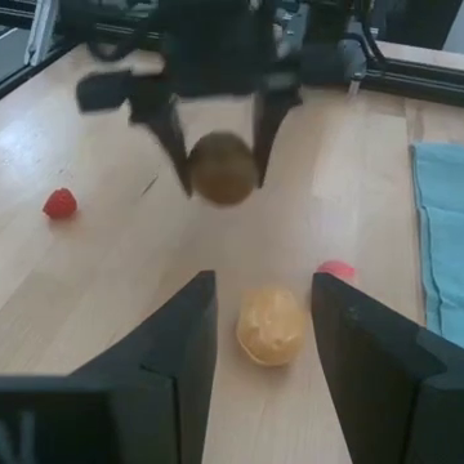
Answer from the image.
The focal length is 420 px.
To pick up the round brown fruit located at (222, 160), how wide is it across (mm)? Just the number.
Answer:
54
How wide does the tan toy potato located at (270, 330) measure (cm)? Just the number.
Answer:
4.1
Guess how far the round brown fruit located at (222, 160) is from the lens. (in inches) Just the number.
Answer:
11.8
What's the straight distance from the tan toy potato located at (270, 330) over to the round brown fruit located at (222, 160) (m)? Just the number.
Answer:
0.123
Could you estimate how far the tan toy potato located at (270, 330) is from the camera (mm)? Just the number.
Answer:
253
